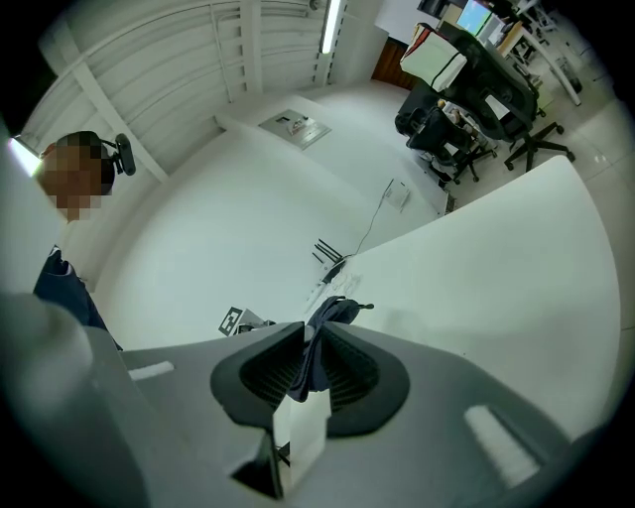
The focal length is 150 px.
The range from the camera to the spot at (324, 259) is 1183 mm.
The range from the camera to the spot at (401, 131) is 1119 mm.
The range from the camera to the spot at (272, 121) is 1206 mm.
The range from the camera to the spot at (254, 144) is 1334 mm.
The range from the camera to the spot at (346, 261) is 946 mm.
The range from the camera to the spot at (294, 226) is 1206 mm.
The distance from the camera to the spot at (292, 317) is 1051 mm.
